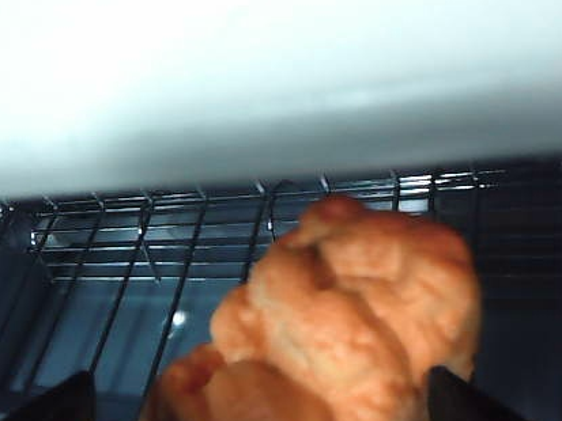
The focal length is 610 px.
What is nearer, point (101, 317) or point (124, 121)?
point (124, 121)

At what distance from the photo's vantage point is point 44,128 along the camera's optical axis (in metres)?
0.091

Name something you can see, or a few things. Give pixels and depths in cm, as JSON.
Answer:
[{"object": "bread", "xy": [344, 353], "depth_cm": 10.9}]

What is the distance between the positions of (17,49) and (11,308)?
0.225m

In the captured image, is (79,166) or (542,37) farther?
(79,166)

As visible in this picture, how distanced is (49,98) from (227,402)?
61mm

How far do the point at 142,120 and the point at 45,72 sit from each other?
0.048ft

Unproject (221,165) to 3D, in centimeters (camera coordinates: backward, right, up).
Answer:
(-8.8, -0.9, 0.7)

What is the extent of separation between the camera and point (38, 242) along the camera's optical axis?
301 millimetres

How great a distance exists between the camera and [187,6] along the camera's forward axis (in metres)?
0.075

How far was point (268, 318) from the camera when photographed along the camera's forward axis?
0.385 feet

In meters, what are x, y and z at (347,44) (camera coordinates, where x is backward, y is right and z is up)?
(-0.073, 0.008, 0.019)

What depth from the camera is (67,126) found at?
90 mm

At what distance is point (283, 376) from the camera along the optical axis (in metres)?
0.113

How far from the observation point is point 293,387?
0.365ft

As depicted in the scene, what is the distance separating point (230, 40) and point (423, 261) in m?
0.062

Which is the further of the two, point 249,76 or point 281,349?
point 281,349

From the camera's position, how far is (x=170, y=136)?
0.087 m
